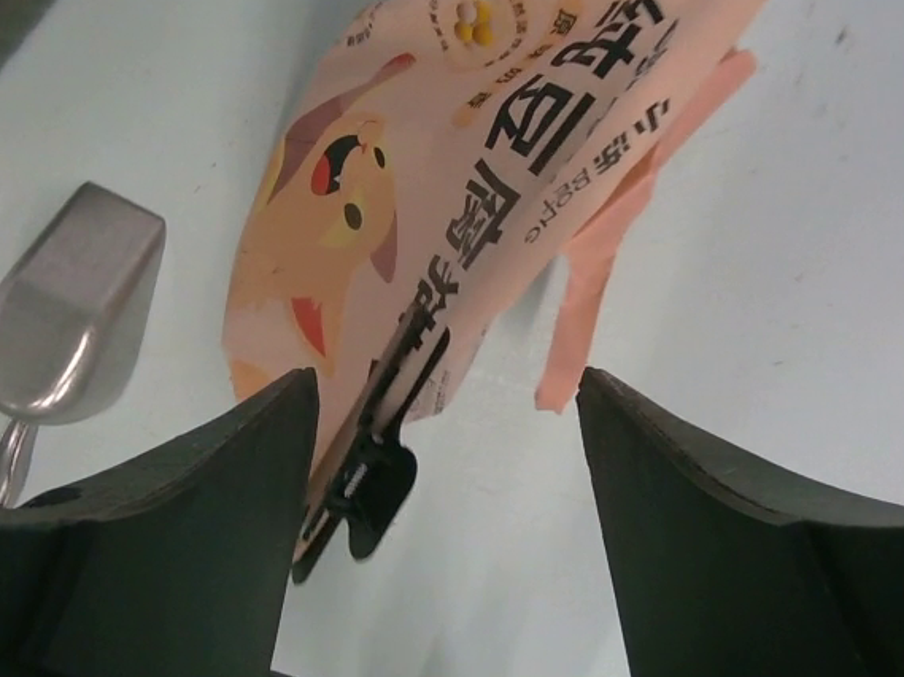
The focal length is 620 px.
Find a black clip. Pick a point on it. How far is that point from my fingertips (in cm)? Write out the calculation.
Where the fingertips would meet: at (446, 381), depth ≈ 14.9 cm
Black clip: at (372, 482), depth ≈ 18.0 cm
Forward = object depth - fingertip depth = 18.0 - 14.9 = 3.1 cm
Right of the fingertips ≈ -2.2 cm
Down from the fingertips ≈ 3.3 cm
Total distance = sqrt(forward^2 + right^2 + down^2) = sqrt(3.1^2 + (-2.2)^2 + 3.3^2) = 5.0 cm
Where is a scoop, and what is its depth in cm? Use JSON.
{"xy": [57, 347], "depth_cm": 33.0}
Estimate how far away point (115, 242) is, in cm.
33.9
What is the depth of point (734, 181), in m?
0.34
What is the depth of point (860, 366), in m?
0.35
